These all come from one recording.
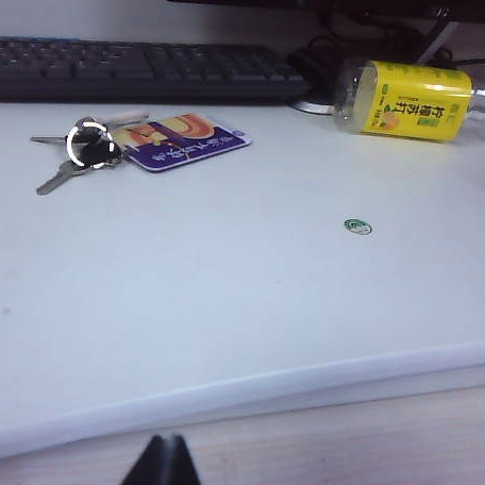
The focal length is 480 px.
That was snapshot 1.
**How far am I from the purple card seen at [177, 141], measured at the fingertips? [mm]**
311 mm.

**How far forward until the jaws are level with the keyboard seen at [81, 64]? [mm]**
396 mm.

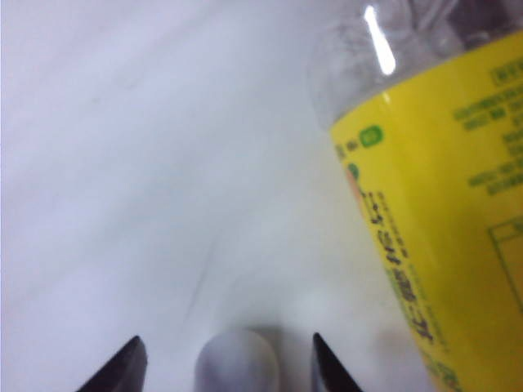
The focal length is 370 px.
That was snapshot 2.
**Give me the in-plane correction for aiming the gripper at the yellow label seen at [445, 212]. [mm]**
47 mm right / 36 mm up.

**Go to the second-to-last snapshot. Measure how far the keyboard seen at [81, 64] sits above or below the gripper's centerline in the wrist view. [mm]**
20 mm up.

